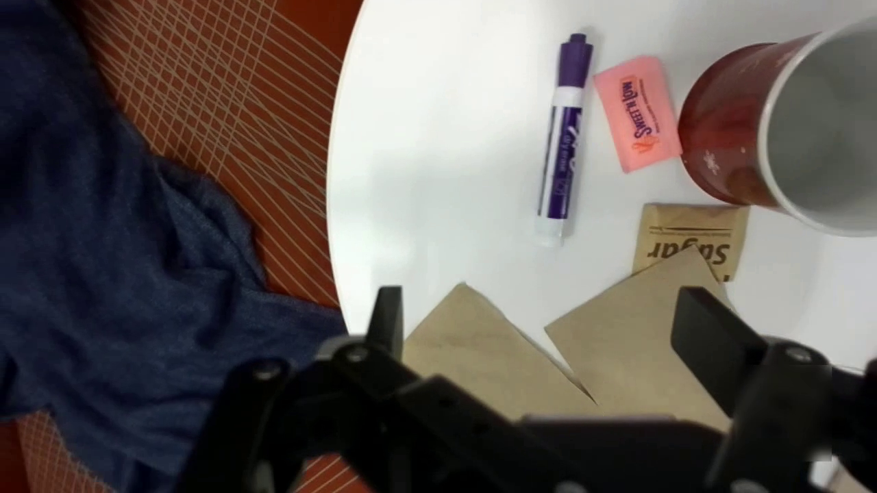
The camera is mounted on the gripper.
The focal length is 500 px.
The object referred to as the pink packet is roughly 6 cm long.
Measured in 3D, the distance from the pink packet at (639, 113) to the marker at (564, 141) is 5 cm.
As far as I can tell, the pink packet is 30 cm from the camera.
